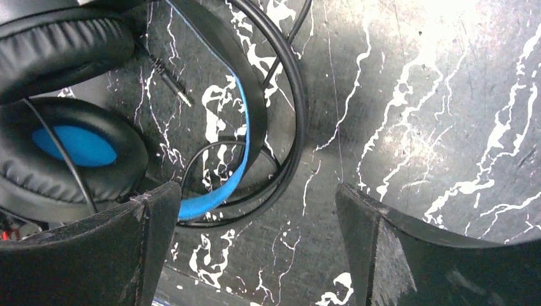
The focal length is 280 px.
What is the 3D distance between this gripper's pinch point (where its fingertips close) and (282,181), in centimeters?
6.8

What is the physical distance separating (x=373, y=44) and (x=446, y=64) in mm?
45

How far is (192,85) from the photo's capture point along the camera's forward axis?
21.9 centimetres

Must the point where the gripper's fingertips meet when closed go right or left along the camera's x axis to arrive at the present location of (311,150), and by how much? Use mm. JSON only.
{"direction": "right", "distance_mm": 39}

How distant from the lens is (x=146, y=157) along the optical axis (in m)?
0.232

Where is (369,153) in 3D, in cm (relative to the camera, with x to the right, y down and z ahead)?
(7.2, -0.1, 20.2)

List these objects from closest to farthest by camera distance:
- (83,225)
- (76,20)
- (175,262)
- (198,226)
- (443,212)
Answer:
1. (83,225)
2. (76,20)
3. (443,212)
4. (198,226)
5. (175,262)

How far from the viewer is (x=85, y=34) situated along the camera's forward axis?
154mm

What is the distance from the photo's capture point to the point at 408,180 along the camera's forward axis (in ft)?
0.661

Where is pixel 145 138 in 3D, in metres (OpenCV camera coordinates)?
(-0.114, -0.016, 0.251)

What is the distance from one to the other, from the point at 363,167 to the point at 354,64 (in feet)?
0.246

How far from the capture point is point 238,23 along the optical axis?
19.1cm

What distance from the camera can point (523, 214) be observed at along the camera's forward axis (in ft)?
0.620

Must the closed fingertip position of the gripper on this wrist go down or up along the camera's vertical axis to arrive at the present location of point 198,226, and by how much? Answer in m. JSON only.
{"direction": "down", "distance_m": 0.049}

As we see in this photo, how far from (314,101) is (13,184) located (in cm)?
19.8

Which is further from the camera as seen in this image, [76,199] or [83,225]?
[76,199]

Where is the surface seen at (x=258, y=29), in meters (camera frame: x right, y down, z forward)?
(-0.008, -0.087, 0.189)

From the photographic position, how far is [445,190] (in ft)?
0.646

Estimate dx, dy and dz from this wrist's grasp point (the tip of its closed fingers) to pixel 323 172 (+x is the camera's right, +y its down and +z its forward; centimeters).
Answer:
(4.9, -0.5, 6.8)

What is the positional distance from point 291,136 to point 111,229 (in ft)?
0.486

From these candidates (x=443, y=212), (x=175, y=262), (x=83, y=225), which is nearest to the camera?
(x=83, y=225)

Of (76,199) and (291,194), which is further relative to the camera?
(291,194)

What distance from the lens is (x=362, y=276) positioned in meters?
0.110

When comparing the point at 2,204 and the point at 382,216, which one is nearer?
the point at 382,216

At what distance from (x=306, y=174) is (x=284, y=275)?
11.3 cm

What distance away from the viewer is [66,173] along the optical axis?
17.7 cm

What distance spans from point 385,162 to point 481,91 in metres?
0.072
